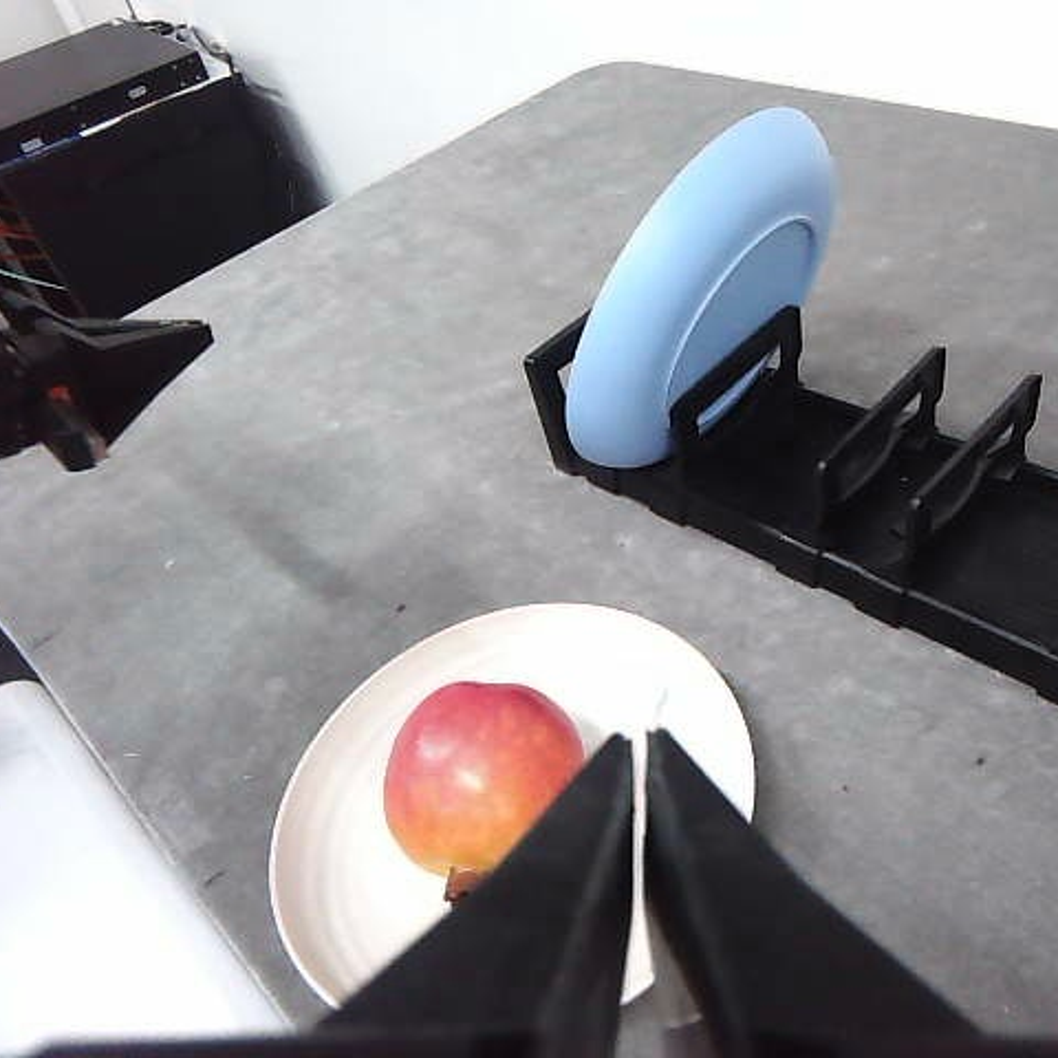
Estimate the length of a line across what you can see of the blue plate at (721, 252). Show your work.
Physical span ≈ 18.0 cm
Edges: (569, 431), (823, 144)
Span in pixels = √((823 − 569)² + (431 − 144)²) = 383 px
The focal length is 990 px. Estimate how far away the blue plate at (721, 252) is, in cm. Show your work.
Distance from the camera = focal length × physical span ÷ span in pixels = 990 × 18.0 ÷ 383 = 46.5 cm
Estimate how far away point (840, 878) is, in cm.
38.3
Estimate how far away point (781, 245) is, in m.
0.480
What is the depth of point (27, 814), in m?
0.476
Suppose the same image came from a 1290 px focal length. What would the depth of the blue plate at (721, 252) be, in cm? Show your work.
Distance from the camera = focal length × physical span ÷ span in pixels = 1290 × 18.0 ÷ 383 = 60.6 cm
